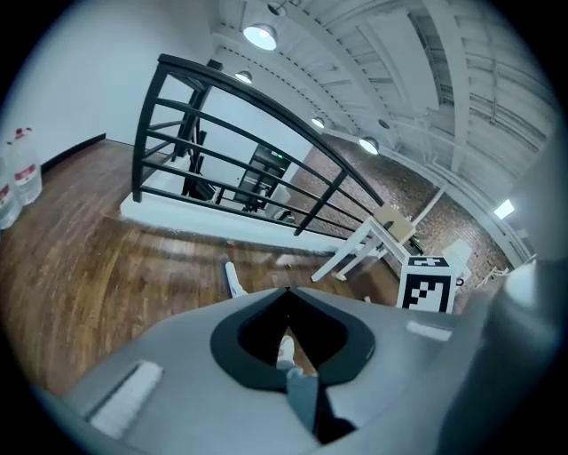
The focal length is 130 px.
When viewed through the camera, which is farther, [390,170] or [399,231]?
[390,170]

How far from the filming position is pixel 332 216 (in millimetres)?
4399

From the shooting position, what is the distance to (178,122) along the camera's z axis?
86.7 cm

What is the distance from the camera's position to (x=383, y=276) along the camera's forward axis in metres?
2.268

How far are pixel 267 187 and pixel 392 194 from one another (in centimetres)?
552.7

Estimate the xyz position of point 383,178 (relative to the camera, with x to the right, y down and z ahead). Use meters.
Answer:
(3.020, -1.366, 3.392)

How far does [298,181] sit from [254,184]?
7.230ft

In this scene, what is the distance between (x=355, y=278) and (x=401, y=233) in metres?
1.210

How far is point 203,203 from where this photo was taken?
85.3cm

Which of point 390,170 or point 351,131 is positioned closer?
point 390,170

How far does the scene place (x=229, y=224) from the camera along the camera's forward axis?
1.019 metres

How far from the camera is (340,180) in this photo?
1.121m

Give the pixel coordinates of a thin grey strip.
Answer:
(302,400)

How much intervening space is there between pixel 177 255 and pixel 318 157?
20.855ft

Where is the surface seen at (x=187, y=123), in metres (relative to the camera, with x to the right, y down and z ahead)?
(-1.044, -1.080, 1.065)

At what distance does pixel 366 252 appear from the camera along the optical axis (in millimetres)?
1298

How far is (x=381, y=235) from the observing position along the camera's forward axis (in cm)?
79.4

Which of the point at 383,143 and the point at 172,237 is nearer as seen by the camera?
the point at 172,237
